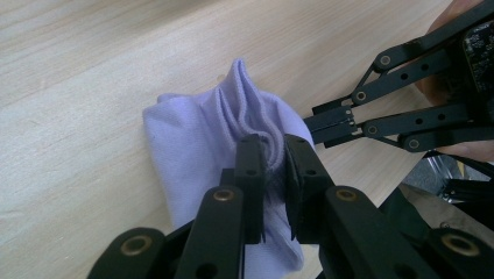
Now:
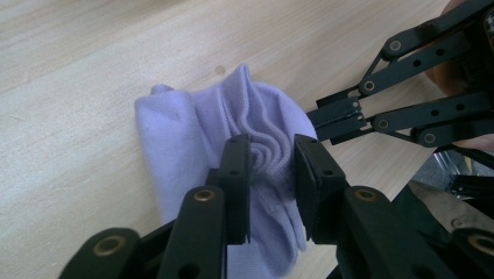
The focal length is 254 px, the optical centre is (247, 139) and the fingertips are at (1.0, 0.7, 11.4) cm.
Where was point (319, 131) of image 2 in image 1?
[314, 135]
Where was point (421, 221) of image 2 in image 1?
[409, 223]
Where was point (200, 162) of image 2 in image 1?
[204, 164]
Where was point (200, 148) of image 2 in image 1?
[203, 150]
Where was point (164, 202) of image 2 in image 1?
[173, 204]
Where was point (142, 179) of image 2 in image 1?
[148, 180]
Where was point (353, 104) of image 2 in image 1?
[346, 112]
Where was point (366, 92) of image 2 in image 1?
[358, 101]
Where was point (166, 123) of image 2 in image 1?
[169, 130]
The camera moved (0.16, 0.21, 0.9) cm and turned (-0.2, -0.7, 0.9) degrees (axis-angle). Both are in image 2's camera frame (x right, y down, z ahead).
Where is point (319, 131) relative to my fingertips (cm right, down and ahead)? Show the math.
In image 1: (314, 135)
Lens distortion: small
With the camera's turn undone = (314, 135) rotated by (0.2, 0.7, -0.9) degrees = (317, 133)
Shift in x = 317 − 319 = -2 px, too small to triangulate
Depth ≈ 11.7 cm
Right of the camera = (x − centre x) × depth / focal length = (319 − 247) × 11.7 / 254 = 3.3 cm
Down from the camera = (y − centre y) × depth / focal length = (131 − 139) × 11.7 / 254 = -0.4 cm
Offset = (right, down, depth) − fingertips = (3.3, -0.4, 11.7) − (1.0, 0.7, 11.4) = (2.3, -1.1, 0.3) cm
Between the fingers? maybe
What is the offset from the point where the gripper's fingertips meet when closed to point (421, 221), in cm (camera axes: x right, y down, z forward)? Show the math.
In image 1: (409, 223)
Lens distortion: small
With the camera's turn undone = (409, 223) rotated by (0.2, 0.7, -0.9) degrees = (415, 220)
Shift in x = 415 − 421 = -6 px, too small to triangulate
Depth ≈ 28.5 cm
Right of the camera ≈ 19.8 cm
Down from the camera ≈ 9.3 cm
Offset = (right, down, depth) − fingertips = (19.8, 9.3, 28.5) − (1.0, 0.7, 11.4) = (18.8, 8.6, 17.1) cm
Between the fingers? no
